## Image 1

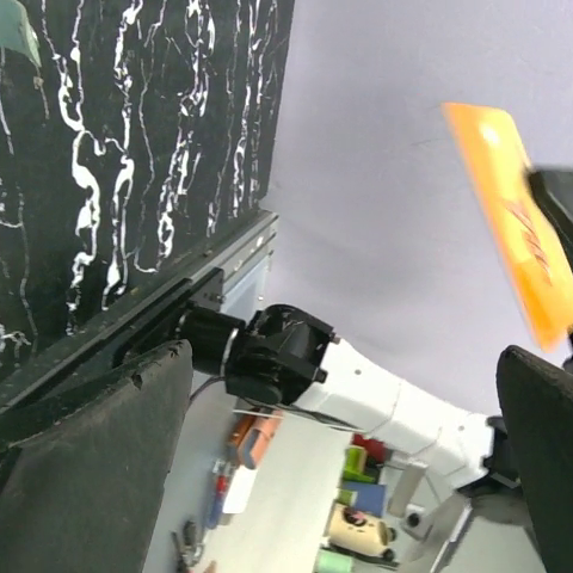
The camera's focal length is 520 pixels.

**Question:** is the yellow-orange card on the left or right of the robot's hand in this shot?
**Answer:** right

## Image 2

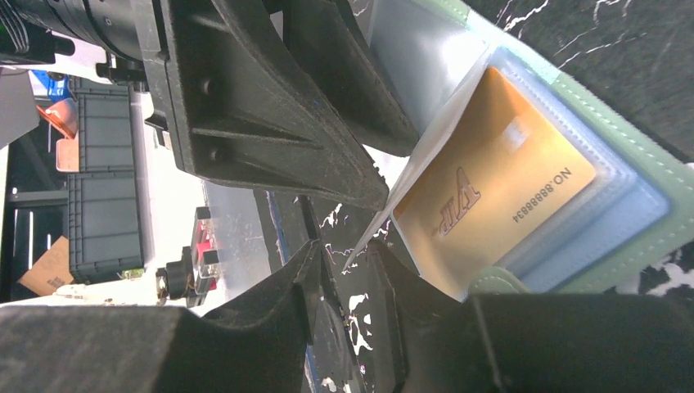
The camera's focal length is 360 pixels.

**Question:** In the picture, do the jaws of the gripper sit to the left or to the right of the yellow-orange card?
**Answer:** left

